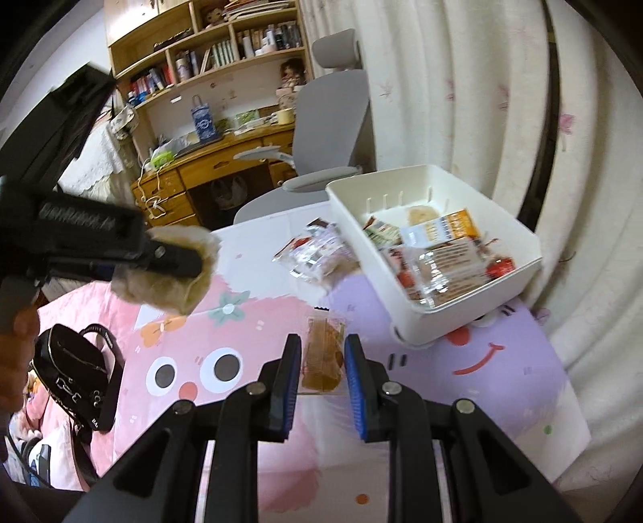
The point at (x=145, y=343) sits 0.339 m from the camera.
The z-distance from the camera to the point at (x=333, y=143) is 0.789 m.
For the point at (x=284, y=327) versus the point at (x=306, y=425), the deeper object is the point at (x=284, y=327).
As for the point at (x=434, y=175) and the point at (x=283, y=416), the farther away is the point at (x=434, y=175).
The estimated depth of the point at (x=364, y=263) from the camera is 0.356 m.
